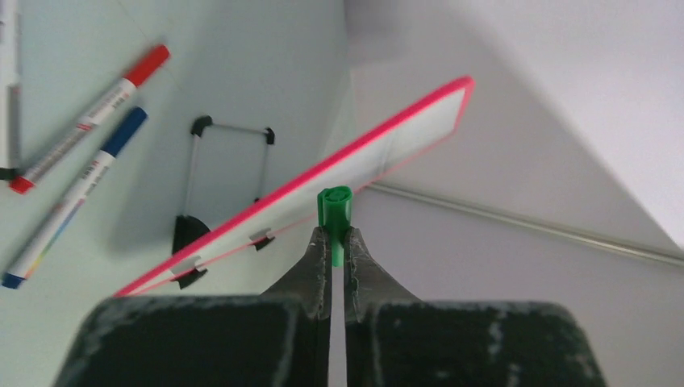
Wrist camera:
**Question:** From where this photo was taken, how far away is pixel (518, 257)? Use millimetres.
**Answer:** 955mm

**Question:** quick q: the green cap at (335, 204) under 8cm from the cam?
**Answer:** no

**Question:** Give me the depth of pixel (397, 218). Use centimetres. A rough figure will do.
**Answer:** 105cm

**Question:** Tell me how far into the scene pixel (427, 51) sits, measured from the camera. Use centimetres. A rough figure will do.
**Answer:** 65cm

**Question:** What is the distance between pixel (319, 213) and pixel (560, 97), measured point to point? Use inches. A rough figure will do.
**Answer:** 26in

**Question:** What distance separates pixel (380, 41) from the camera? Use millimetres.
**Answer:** 663mm

